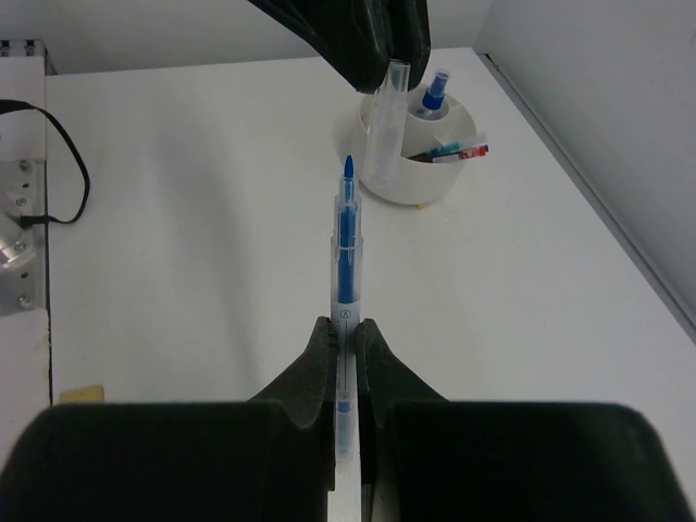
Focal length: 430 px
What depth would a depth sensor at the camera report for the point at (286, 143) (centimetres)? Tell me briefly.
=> The depth is 59 centimeters.
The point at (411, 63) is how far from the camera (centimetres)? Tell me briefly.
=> 11 centimeters or so.
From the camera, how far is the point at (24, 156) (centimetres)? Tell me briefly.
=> The depth is 50 centimeters.
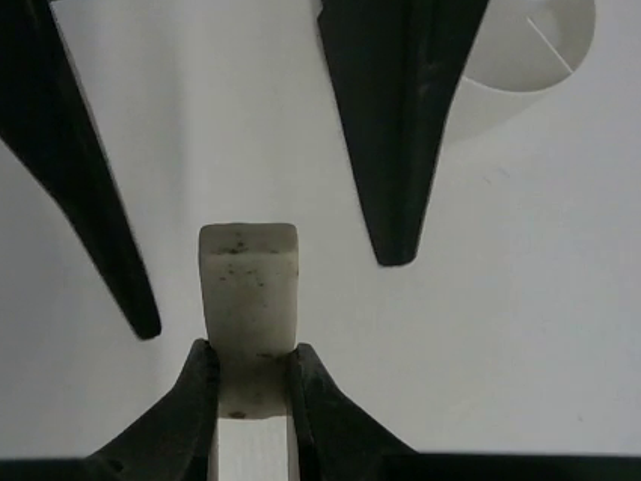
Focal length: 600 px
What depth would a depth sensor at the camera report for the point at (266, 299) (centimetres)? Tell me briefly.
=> The depth is 12 centimeters.
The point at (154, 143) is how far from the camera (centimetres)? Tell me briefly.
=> 35 centimeters or so.
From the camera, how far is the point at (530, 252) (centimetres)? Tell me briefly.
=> The depth is 43 centimeters.
